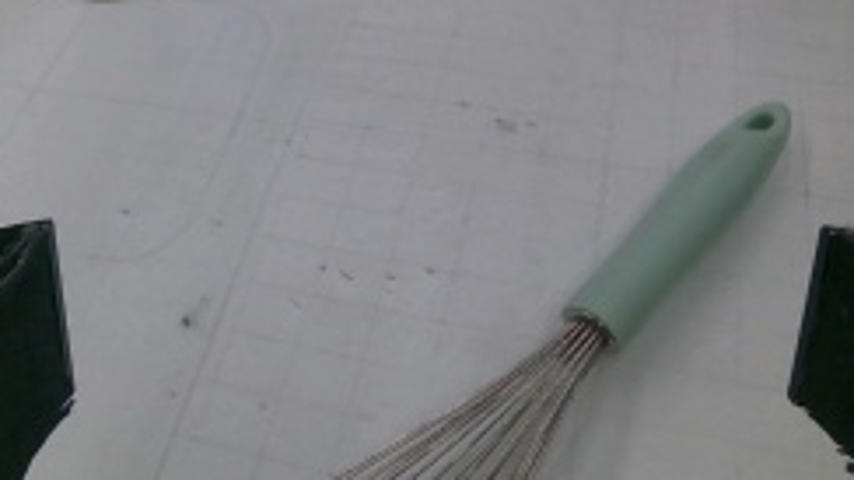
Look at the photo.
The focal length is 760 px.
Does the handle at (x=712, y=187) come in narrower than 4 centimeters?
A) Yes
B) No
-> A)
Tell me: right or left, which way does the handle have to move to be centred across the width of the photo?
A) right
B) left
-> B)
